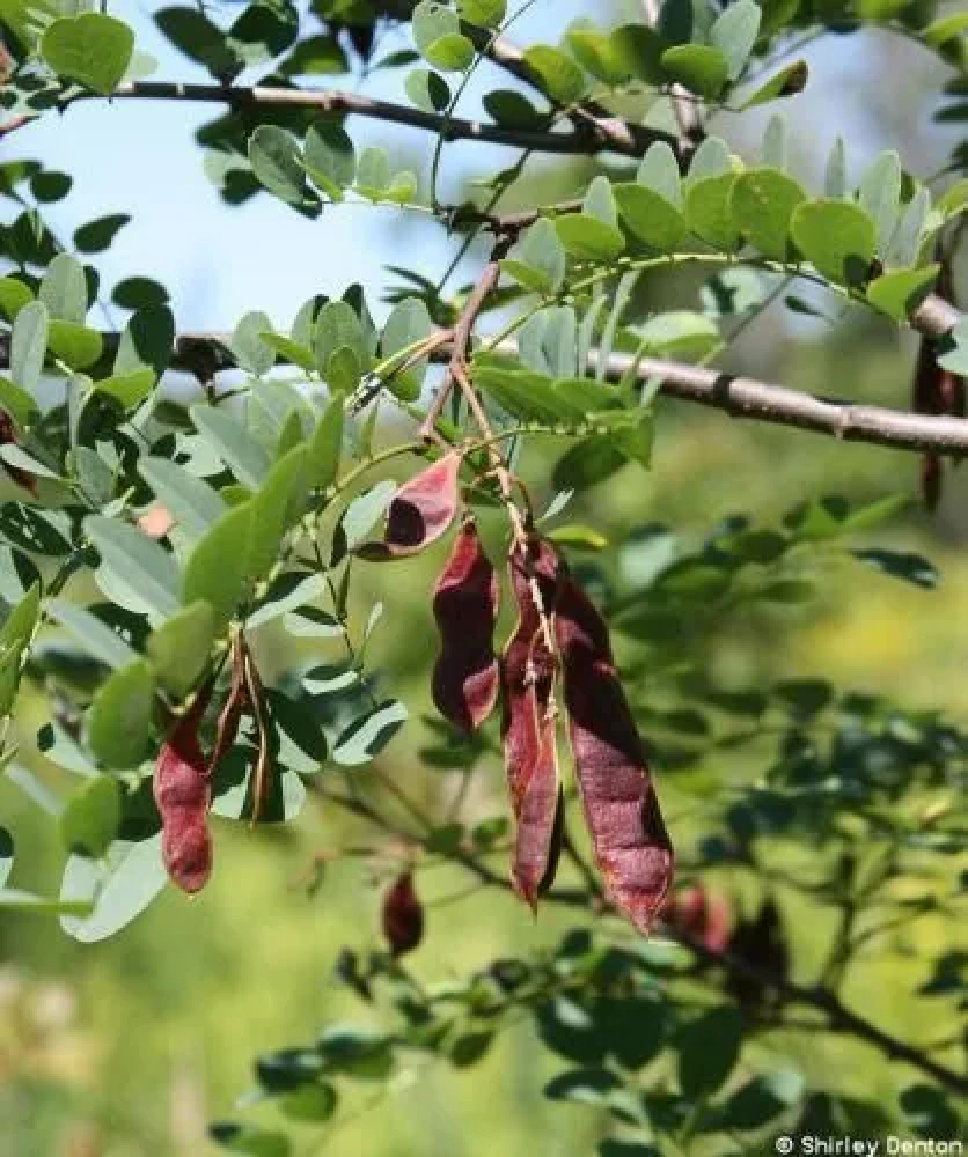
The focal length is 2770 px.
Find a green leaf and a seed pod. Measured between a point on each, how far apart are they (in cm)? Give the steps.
Green leaf: pixel (276, 510), depth ≈ 55.2 cm
Seed pod: pixel (533, 720), depth ≈ 59.3 cm
Offset in the image plane ≈ 6.8 cm
Depth offset = 59.3 - 55.2 = 4.1 cm
Total distance = √(offset in the image plane² + depth offset²) = √(6.8² + 4.1²) = 7.9 cm
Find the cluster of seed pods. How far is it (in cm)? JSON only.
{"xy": [540, 697], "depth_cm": 59.2}
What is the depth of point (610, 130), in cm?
81.1
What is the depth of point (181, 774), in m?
0.555
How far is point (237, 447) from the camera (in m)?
0.588
